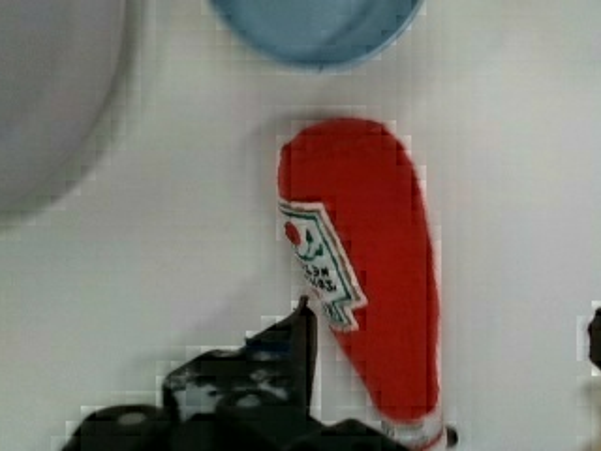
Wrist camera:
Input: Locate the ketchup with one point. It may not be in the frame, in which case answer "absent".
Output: 372,273
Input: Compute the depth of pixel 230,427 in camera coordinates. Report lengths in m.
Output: Looks like 0.095m.
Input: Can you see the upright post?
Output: No.
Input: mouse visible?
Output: No.
